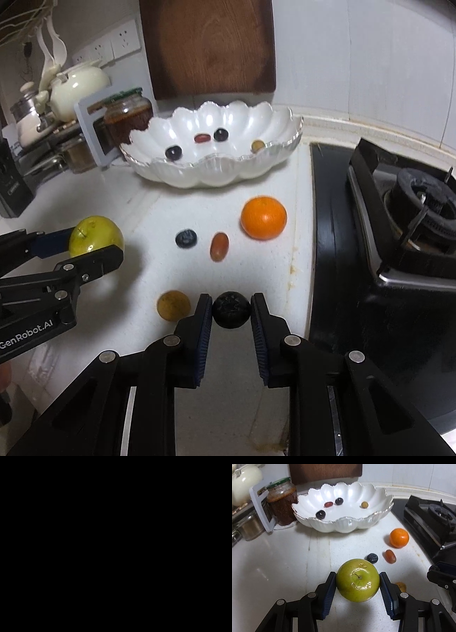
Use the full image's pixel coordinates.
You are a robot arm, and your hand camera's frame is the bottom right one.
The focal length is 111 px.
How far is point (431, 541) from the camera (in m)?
0.247
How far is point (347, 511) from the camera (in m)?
0.334
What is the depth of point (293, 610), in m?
0.062
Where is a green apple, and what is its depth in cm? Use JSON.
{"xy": [358, 580], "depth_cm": 10.0}
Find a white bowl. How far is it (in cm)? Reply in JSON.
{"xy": [340, 524], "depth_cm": 20.2}
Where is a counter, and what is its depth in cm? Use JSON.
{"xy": [287, 568], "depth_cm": 19.8}
